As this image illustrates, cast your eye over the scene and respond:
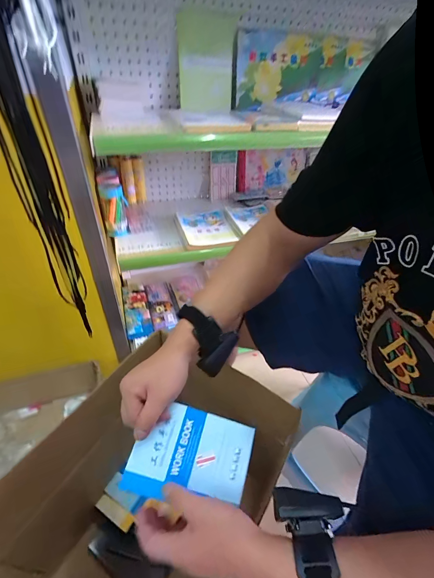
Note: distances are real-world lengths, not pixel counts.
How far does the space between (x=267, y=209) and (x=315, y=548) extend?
2.684 ft

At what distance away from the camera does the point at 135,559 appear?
24.60 inches

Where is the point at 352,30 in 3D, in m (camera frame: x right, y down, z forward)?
(0.382, -0.728, 0.798)

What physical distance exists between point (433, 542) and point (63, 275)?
584 mm

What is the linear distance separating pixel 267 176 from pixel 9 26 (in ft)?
2.641

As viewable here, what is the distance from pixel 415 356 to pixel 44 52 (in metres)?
0.568

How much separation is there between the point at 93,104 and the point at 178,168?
0.283 m

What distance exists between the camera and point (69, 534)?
62.2cm

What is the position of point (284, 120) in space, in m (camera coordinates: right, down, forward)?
(0.146, -0.363, 0.609)

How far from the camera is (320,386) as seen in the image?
23.31 inches

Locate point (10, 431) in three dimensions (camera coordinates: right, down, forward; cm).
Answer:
(-57.7, 39.7, 78.9)

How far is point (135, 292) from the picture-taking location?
1.005 meters

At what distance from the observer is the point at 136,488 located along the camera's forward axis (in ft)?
1.046

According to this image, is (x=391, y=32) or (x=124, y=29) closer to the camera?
(x=124, y=29)

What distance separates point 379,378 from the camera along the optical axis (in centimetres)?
37.0

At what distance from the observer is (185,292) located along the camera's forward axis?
998 mm

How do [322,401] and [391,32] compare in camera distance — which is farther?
[391,32]

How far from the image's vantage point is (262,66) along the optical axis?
2.562 feet

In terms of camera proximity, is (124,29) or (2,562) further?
(124,29)

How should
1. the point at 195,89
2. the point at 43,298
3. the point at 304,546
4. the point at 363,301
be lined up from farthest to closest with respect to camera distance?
1. the point at 195,89
2. the point at 43,298
3. the point at 363,301
4. the point at 304,546

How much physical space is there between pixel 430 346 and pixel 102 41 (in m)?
0.899

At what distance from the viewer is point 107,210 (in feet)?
2.397

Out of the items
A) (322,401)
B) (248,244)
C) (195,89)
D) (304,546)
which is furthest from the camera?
(195,89)
